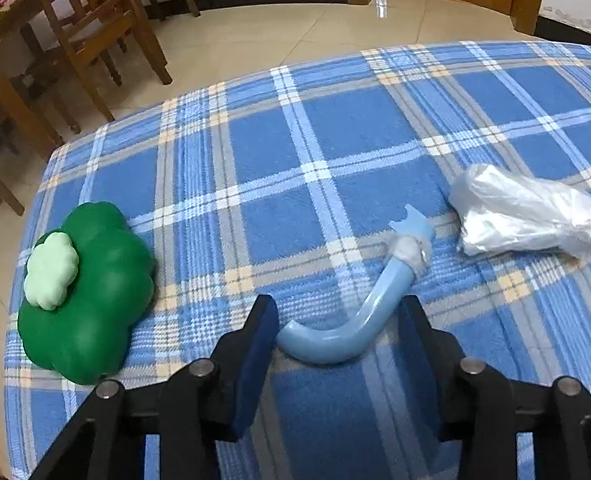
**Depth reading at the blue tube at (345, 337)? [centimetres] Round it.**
Close to 11 centimeters.

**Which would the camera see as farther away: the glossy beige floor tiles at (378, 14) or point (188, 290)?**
The glossy beige floor tiles at (378, 14) lies farther out.

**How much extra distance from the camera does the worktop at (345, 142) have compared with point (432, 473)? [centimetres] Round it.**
Approximately 8 centimeters.

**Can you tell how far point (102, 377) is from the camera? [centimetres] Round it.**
I'd estimate 13 centimeters.

